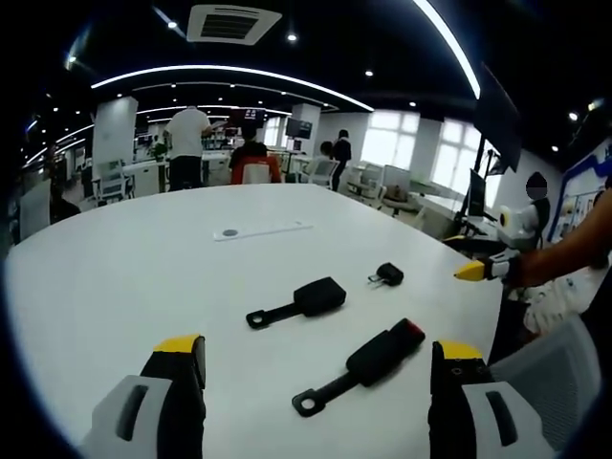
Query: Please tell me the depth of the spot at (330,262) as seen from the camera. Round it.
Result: 47 cm
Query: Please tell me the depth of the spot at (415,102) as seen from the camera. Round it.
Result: 393 cm
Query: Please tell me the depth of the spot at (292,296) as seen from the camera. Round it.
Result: 34 cm
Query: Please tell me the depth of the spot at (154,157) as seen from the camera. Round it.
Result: 267 cm
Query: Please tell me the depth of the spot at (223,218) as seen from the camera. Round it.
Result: 60 cm
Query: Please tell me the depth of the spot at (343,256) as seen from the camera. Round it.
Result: 50 cm
